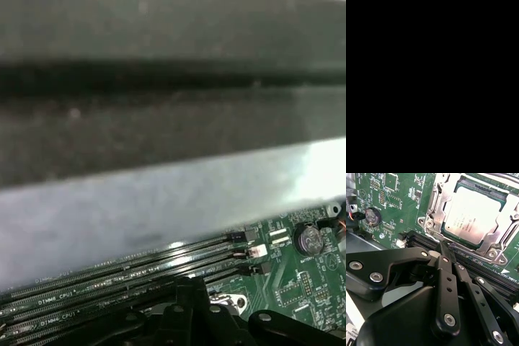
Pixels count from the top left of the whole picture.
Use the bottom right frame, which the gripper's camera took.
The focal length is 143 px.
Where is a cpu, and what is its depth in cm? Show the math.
Pixel: (471, 214)
Opposite edges: (451, 206), (496, 227)
Size in pixels = sqrt((496 - 451)^2 + (227 - 206)^2) = 50 px
True size: about 4.4 cm
Depth = focal length * true size / size in pixels = 143 * 4.4 / 50 = 12.6 cm
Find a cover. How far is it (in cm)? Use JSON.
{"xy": [513, 211], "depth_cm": 11.0}
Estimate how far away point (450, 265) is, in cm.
11.6
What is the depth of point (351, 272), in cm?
6.6
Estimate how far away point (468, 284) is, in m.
0.100
